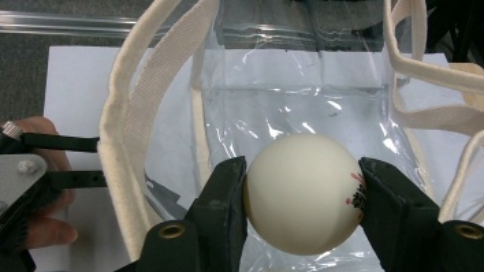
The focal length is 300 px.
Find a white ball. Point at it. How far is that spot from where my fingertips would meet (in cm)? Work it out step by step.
Where the fingertips would meet: pixel (301, 181), depth ~ 11.2 cm
White ball: pixel (304, 185), depth ~ 8.4 cm
Forward = object depth - fingertip depth = 8.4 - 11.2 = -2.8 cm
Right of the fingertips ~ -0.2 cm
Down from the fingertips ~ 0.0 cm
Total distance = sqrt(forward**2 + right**2 + down**2) = sqrt((-2.8)**2 + (-0.2)**2 + 0.0**2) = 2.8 cm
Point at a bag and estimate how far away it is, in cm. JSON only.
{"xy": [274, 85], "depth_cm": 34.3}
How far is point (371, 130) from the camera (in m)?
0.352
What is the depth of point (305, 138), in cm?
9.4
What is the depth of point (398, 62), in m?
0.171
